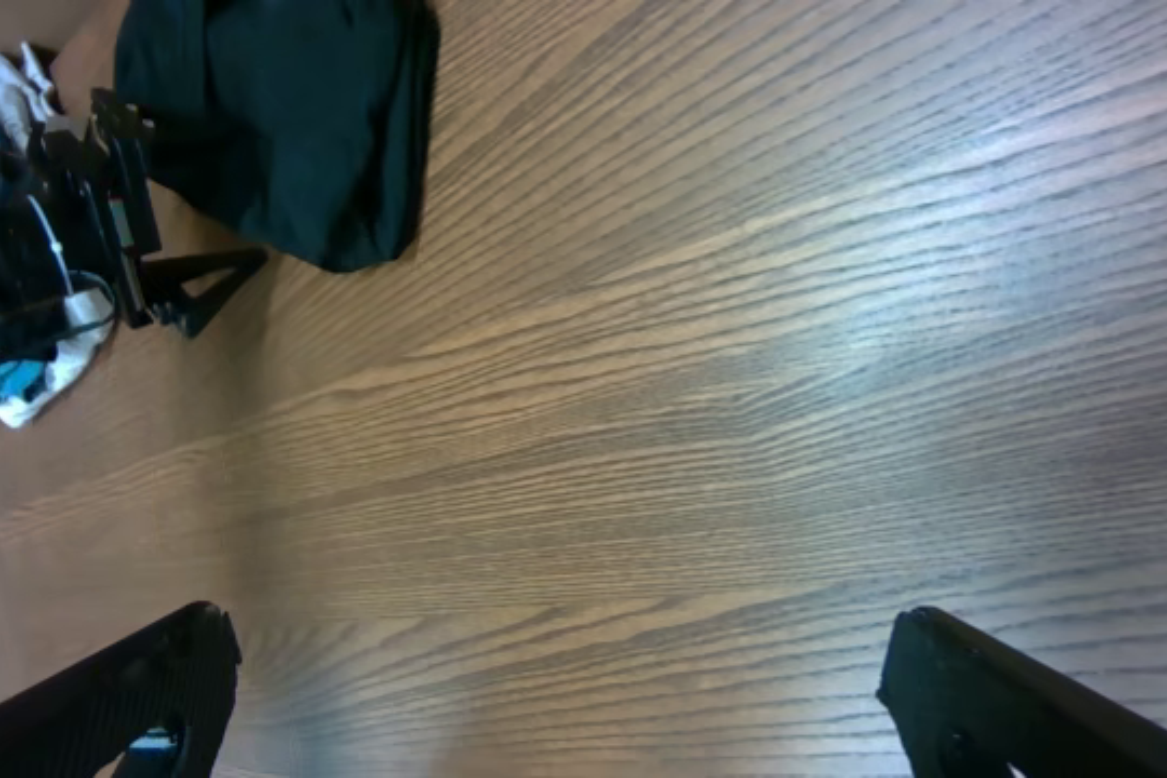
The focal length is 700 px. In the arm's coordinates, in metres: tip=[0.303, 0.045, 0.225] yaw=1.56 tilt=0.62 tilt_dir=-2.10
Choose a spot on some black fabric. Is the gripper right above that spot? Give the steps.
Black fabric: pixel (279, 85)
Going straight down, the gripper lands at: (857, 404)
Gap right in the picture ≈ -0.331 m
Gap up in the picture ≈ 0.169 m
Picture right, in the arm's axes = (cos(yaw), sin(yaw)) = (cos(1.56), sin(1.56)) = (0.011, 1.000)
Picture up, in the arm's axes = (-sin(yaw), cos(yaw)) = (-1.000, 0.011)
Move = gap right × picture right + gap up × picture up = -0.331 × (0.011, 1.000) + 0.169 × (-1.000, 0.011) = (-0.173, -0.329) m
Target = tip + move = (0.303, 0.045) + (-0.173, -0.329) = (0.130, -0.284) m
Length of the move = √((-0.173)² + (-0.329)²) = 0.372 m
Lined up (within 0.02 m)? 0.372 ≥ 0.02, so no
